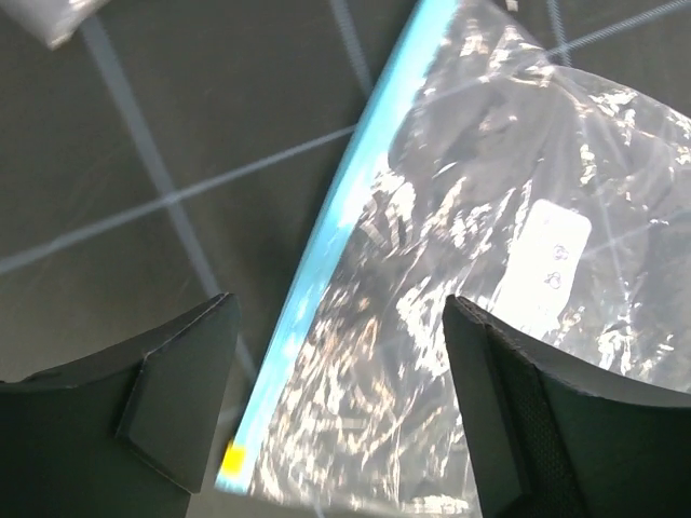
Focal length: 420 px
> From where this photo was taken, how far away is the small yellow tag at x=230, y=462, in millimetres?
210 mm
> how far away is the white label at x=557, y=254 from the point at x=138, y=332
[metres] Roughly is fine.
0.22 m
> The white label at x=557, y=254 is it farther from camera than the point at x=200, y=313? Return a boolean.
True
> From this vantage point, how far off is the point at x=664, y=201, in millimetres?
239 mm
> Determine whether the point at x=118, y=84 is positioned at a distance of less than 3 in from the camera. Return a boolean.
False
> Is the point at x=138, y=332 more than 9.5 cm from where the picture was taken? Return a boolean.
True
